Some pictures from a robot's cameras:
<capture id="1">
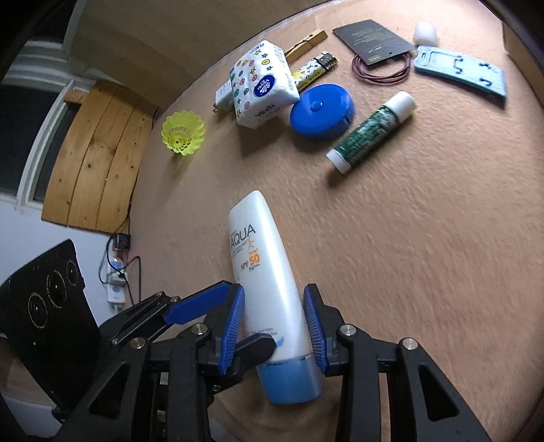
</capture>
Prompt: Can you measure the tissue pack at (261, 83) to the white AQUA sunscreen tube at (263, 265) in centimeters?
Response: Around 13.4 cm, point to point.

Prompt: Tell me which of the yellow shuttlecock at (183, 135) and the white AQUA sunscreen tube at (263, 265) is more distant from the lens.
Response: The yellow shuttlecock.

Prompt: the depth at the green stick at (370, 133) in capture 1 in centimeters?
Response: It's 9.9 cm away.

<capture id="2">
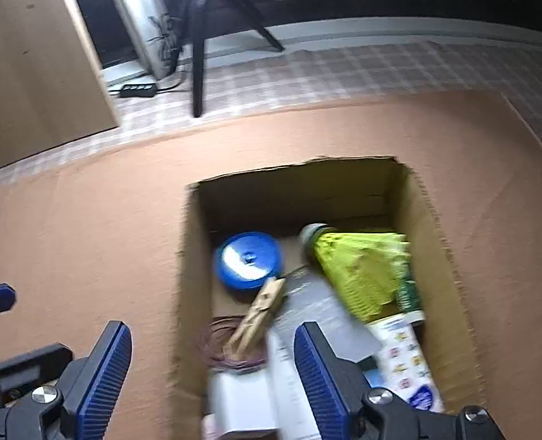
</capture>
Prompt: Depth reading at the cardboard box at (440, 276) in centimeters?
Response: I'd estimate 21.3 cm.

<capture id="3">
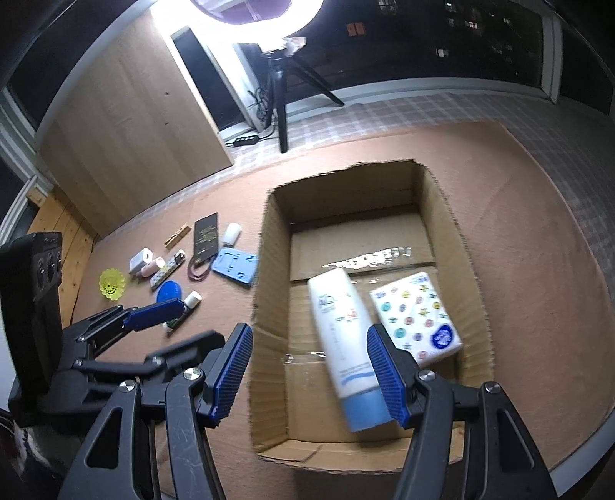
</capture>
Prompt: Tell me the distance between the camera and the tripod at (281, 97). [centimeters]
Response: About 33.4 cm.

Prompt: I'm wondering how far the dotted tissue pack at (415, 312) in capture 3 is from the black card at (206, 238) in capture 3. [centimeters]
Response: It comes to 30.8 cm.

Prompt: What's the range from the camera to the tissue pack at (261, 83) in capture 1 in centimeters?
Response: It's roughly 12.9 cm from the lens.

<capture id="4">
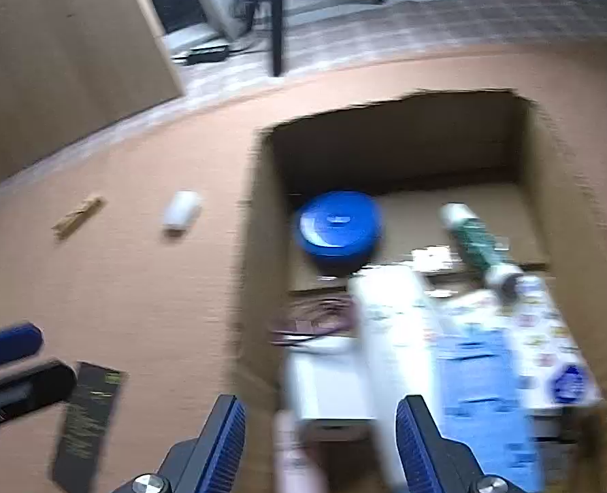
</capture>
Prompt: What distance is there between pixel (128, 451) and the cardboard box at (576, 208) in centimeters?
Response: About 29.6 cm apart.

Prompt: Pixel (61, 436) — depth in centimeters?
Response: I'd say 24.8 cm.

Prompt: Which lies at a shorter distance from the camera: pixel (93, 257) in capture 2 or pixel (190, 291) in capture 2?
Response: Pixel (190, 291) in capture 2, it seems.

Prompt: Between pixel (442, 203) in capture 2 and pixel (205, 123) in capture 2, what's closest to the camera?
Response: Pixel (442, 203) in capture 2, by the look of it.

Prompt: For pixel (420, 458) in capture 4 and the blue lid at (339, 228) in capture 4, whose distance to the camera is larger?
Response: The blue lid at (339, 228) in capture 4 is the farther one.

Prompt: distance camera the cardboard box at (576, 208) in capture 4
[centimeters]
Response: About 18.1 cm.

